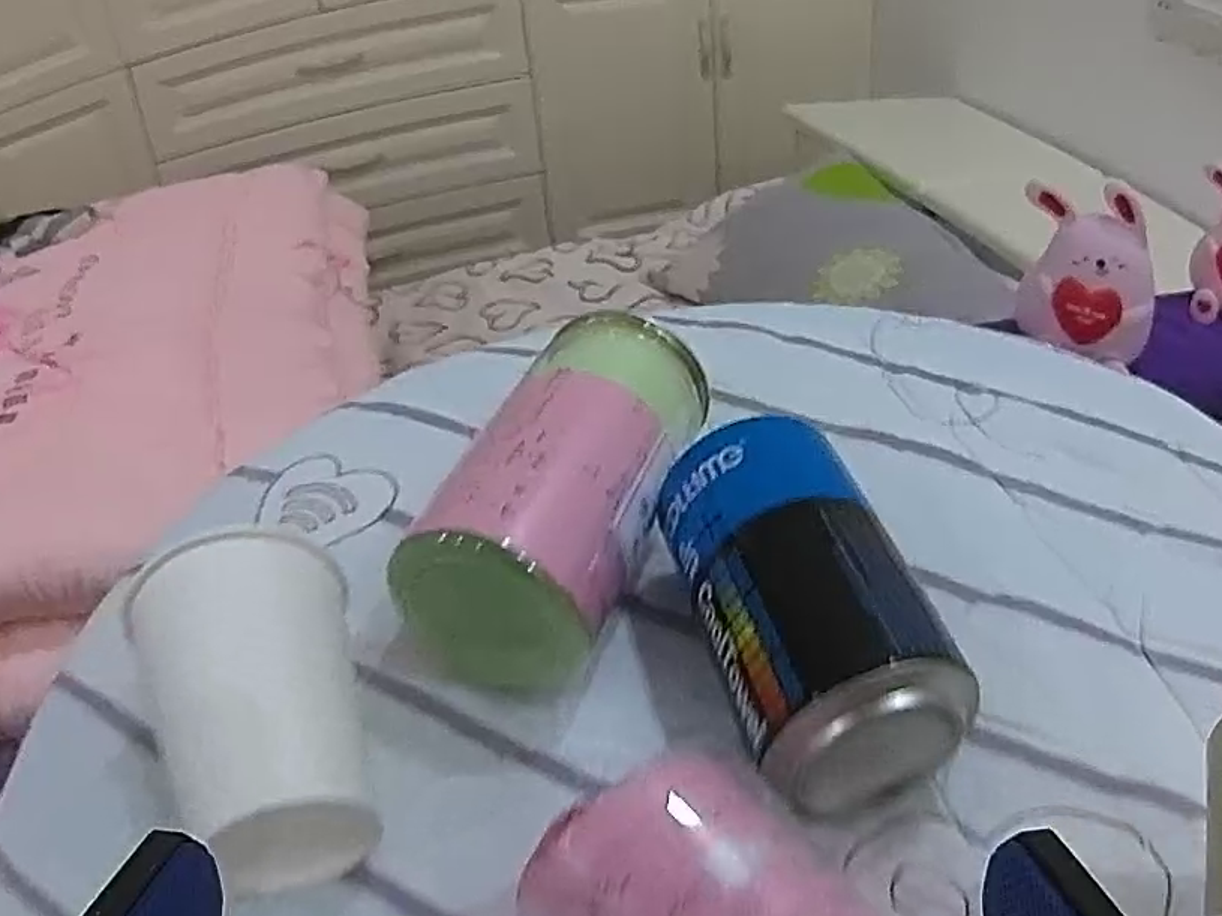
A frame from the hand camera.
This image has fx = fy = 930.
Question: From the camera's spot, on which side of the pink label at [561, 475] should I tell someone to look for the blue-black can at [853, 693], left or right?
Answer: right

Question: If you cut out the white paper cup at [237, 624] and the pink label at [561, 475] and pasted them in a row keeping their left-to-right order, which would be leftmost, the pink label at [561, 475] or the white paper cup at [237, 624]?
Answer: the white paper cup

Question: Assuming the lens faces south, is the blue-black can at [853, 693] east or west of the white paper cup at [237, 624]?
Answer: west

